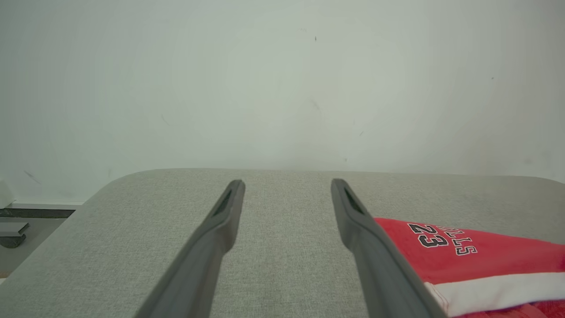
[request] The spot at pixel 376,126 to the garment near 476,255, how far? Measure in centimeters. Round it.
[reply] 50 centimeters
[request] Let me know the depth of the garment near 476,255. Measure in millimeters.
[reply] 206 millimeters
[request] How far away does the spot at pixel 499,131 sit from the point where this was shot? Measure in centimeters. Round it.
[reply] 70 centimeters
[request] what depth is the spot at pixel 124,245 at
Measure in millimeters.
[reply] 240 millimeters
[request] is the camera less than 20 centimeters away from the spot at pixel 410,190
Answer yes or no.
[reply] No
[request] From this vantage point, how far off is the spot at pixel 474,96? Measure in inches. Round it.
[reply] 25 inches
